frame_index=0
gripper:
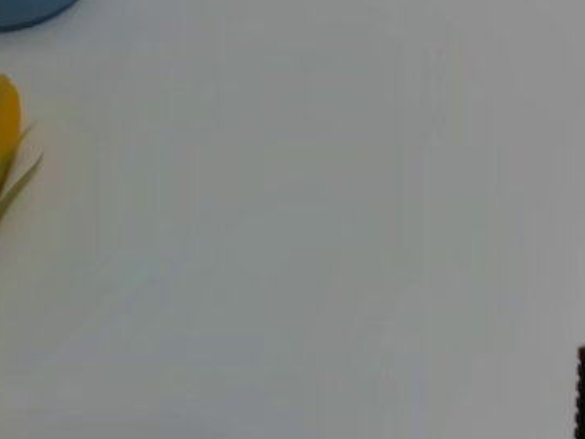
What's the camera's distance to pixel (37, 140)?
458 mm

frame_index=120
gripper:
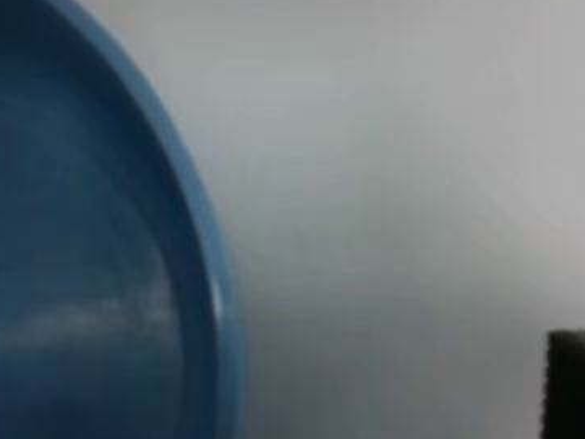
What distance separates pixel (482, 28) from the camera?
174 mm

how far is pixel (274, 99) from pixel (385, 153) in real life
22 mm

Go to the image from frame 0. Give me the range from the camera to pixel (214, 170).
439 mm

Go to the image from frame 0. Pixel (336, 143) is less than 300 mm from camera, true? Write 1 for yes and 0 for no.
0

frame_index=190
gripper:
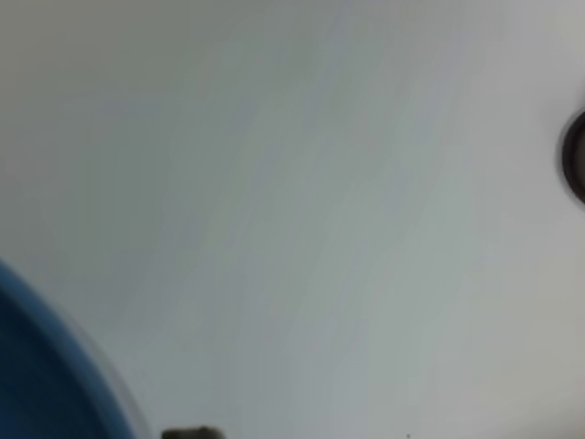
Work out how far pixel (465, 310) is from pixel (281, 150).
73 mm

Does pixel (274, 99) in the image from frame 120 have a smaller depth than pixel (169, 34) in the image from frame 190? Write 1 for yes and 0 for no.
1

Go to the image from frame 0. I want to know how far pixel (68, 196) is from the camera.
432 mm

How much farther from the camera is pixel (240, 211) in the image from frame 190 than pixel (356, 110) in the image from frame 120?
117 mm

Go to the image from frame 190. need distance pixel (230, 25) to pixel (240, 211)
57 mm

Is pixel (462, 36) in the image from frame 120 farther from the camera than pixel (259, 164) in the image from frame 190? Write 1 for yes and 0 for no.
0

